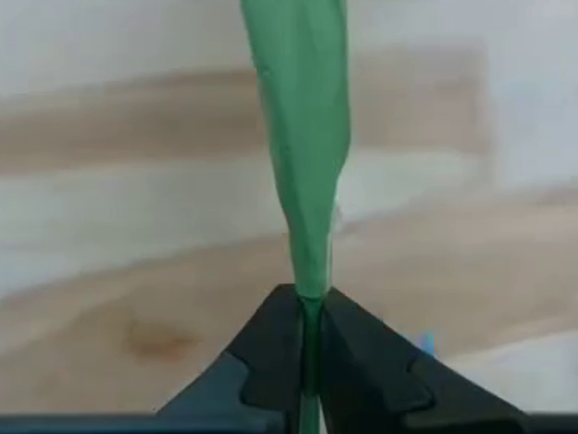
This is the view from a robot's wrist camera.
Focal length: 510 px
**Question:** farther from camera: the spot at <308, 37> or the spot at <385, 257>? Answer in a sentence.
**Answer:** My answer is the spot at <385, 257>.

**Question:** The spot at <113, 67> and the spot at <556, 241>: which one is nearer to the camera? Tell me briefly.
**Answer:** Going with the spot at <113, 67>.

**Question:** between the spot at <16, 40> and the spot at <542, 387> which is further from camera
Answer in a sentence.
**Answer:** The spot at <542, 387> is further.

**Question:** Where along the depth axis is the spot at <433, 27>, counting from the camera? Roughly is fine. Answer in a sentence.
**Answer:** That's 15 cm.

